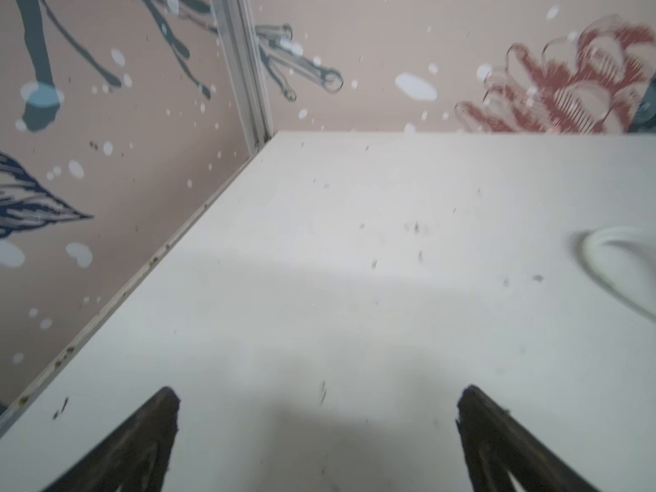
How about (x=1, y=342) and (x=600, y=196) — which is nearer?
(x=1, y=342)

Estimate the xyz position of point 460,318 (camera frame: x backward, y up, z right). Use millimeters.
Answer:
(-203, -47, 92)

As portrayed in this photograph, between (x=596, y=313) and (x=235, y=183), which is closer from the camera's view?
(x=596, y=313)

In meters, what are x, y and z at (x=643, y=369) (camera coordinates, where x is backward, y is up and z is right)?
(-0.172, -0.066, 0.180)

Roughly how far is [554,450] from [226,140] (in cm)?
49.8

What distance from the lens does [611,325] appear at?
19.2 cm

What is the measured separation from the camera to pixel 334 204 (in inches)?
12.41

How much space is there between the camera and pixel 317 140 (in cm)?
44.1

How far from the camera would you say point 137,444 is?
0.074 m

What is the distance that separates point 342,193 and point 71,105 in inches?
10.77

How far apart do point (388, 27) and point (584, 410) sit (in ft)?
1.453

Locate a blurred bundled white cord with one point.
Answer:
[635,262]

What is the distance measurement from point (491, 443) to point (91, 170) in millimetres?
361

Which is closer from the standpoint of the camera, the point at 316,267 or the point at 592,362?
the point at 592,362

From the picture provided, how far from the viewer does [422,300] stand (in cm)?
21.6

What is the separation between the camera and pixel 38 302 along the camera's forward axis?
243mm

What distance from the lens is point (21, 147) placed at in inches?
8.65

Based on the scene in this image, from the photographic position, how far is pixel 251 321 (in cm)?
21.5
